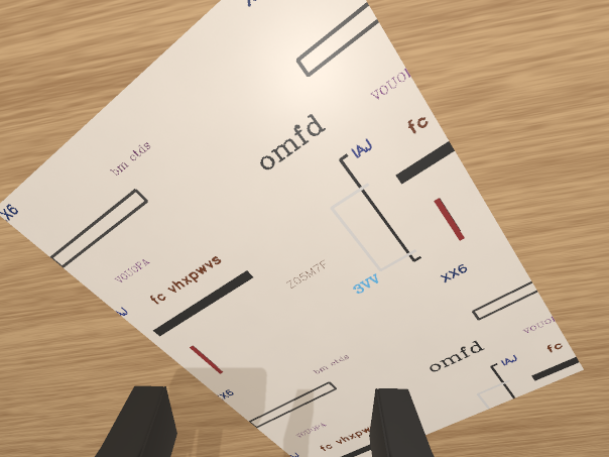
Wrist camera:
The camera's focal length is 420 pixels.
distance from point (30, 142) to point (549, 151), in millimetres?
251
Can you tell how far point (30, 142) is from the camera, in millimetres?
202
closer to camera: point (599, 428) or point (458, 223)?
point (458, 223)
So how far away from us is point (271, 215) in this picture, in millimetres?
220
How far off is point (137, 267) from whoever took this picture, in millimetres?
237
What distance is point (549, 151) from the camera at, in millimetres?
203
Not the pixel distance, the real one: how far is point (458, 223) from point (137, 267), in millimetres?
178
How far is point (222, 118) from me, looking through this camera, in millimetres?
196
